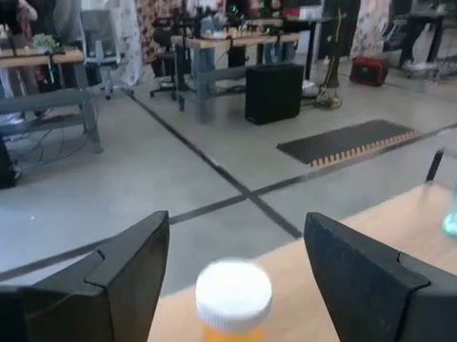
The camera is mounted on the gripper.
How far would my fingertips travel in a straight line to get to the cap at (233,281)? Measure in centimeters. 1.9 cm
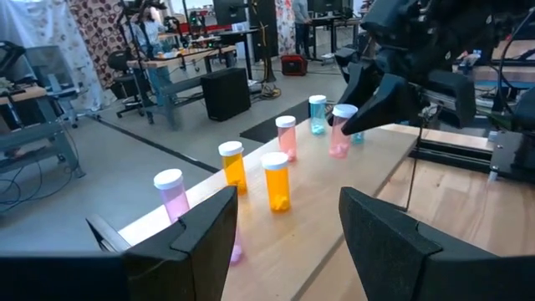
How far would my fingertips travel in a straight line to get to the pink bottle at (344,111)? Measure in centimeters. 21.6 cm
